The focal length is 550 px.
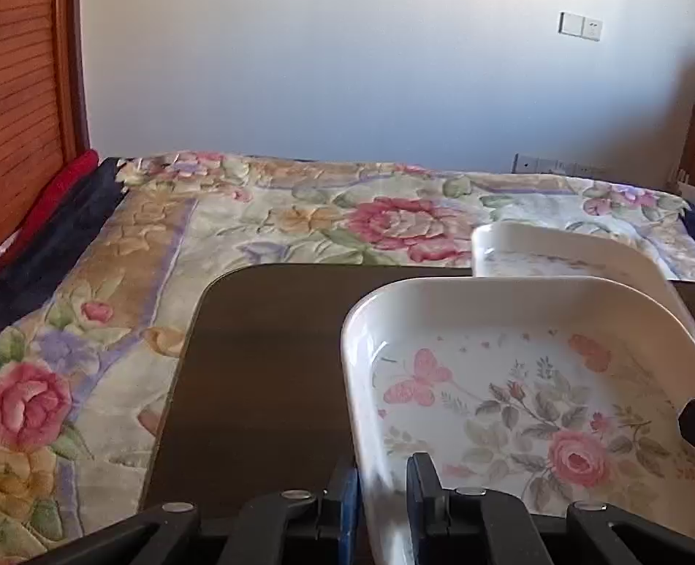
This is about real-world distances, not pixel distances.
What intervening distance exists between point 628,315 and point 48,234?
89.2 cm

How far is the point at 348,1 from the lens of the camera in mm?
1780

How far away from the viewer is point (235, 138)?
2.036 metres

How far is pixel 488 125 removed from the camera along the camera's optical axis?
2016 mm

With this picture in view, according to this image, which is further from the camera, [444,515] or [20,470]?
[20,470]

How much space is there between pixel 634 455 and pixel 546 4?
204.7 cm

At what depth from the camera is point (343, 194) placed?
1205 millimetres

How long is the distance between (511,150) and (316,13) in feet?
3.039

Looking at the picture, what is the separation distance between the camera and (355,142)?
205.0cm

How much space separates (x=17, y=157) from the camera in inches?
32.55

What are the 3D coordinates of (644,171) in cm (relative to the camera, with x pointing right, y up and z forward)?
(127.5, 51.6, 208.0)

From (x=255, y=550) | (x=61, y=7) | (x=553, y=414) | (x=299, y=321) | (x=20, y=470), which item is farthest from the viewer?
(x=61, y=7)

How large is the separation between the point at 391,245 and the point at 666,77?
1703mm

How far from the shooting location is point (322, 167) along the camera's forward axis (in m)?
1.341

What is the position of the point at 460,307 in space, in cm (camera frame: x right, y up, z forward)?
(4.6, -1.0, 21.8)

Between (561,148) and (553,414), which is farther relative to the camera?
(561,148)

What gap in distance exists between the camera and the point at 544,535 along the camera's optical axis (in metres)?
0.084

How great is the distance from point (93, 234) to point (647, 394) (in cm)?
92.1

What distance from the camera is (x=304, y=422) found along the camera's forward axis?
254 mm

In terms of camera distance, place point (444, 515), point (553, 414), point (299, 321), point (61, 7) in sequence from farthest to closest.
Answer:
1. point (61, 7)
2. point (299, 321)
3. point (553, 414)
4. point (444, 515)

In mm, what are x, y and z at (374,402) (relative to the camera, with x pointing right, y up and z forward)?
(9, -42, 188)

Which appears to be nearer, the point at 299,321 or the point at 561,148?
the point at 299,321

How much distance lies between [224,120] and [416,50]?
2.510 feet
